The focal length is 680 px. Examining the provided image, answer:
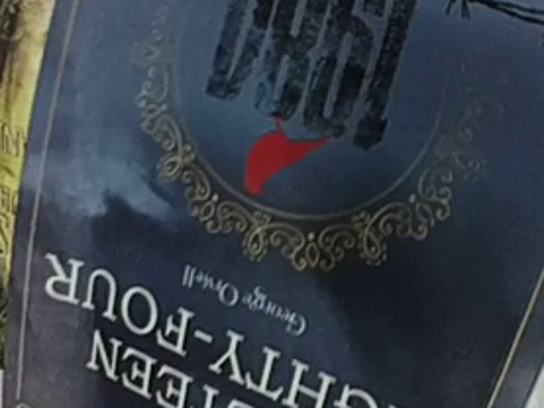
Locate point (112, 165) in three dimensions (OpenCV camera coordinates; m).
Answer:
(-0.042, -0.010, 0.177)

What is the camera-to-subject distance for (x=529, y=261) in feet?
0.435

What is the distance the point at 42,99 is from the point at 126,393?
0.087 metres

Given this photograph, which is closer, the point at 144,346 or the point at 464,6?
the point at 464,6

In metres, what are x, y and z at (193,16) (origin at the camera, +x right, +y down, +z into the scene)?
(-0.020, -0.045, 0.160)

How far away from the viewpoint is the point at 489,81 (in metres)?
0.130

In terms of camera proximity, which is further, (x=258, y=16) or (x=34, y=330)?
(x=34, y=330)

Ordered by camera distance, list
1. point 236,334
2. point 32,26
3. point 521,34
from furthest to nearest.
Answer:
1. point 32,26
2. point 236,334
3. point 521,34

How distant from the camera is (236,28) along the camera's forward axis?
0.156 meters

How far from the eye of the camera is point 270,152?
0.158 meters

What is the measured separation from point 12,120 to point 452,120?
0.184 meters

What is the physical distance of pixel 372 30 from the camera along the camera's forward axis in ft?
0.462

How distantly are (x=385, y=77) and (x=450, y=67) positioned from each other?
14 millimetres

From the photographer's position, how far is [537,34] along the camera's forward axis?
0.124 m

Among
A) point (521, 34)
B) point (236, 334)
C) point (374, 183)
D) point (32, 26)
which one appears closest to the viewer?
point (521, 34)

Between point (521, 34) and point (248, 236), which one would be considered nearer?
point (521, 34)

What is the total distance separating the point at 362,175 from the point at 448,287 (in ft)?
0.102

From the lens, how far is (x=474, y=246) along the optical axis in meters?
0.138

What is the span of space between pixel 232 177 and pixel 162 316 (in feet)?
0.148

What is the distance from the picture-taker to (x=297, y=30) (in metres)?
0.149

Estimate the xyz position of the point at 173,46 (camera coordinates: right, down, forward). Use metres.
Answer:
(-0.025, -0.039, 0.163)

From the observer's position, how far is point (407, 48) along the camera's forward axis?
13.8 centimetres
